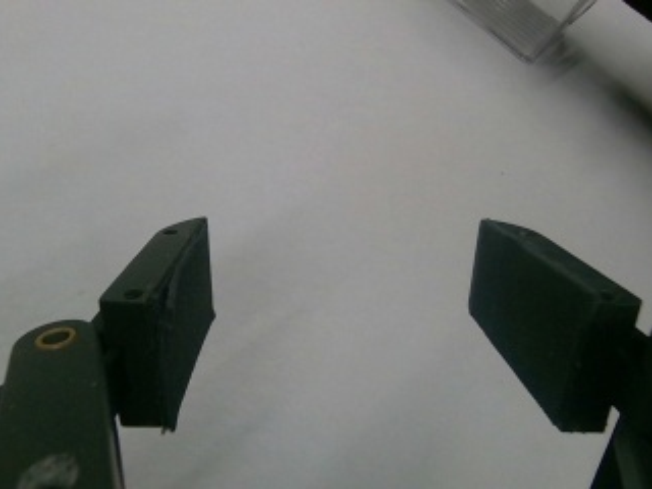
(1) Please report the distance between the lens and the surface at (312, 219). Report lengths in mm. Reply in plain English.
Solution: Estimated at 201 millimeters.
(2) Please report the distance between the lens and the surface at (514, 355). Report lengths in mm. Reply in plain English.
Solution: Estimated at 96 millimeters.
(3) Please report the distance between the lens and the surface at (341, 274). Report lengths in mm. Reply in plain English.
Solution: Estimated at 192 millimeters.
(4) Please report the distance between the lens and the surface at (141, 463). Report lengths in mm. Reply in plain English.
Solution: Estimated at 132 millimeters.
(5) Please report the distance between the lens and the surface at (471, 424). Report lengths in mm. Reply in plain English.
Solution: Estimated at 180 millimeters.
